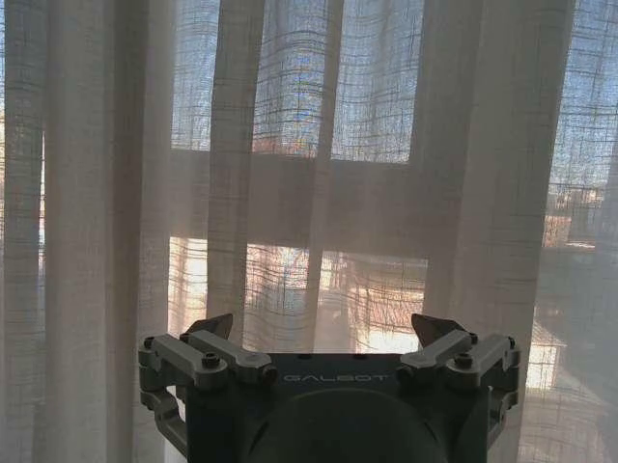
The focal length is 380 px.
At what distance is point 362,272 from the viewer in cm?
36.5

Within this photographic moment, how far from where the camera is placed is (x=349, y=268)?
0.364m

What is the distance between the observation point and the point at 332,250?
0.361m

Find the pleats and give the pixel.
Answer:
(291, 193)
